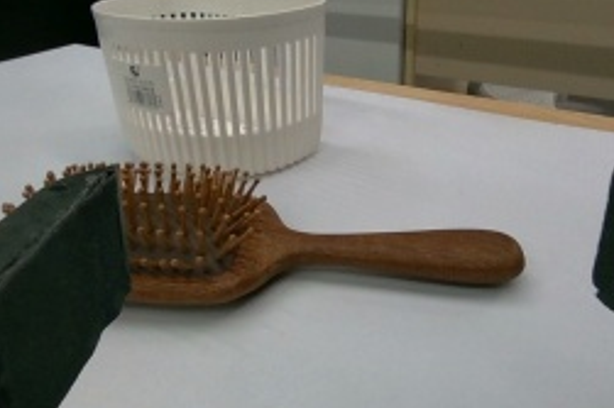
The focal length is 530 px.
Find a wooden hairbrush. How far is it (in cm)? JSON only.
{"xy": [211, 240], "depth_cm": 23.0}
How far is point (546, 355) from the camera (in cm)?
19.5
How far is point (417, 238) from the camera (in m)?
0.239
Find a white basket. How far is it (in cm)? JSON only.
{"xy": [214, 52], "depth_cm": 29.5}
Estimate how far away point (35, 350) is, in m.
0.064
